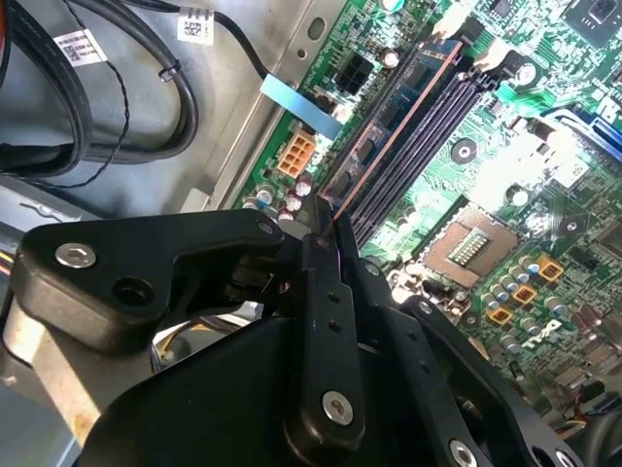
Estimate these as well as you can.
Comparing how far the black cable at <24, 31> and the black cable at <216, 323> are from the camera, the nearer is the black cable at <24, 31>.
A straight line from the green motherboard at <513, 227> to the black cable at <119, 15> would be 8 inches long.
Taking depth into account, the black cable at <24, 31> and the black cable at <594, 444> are 12 inches apart.
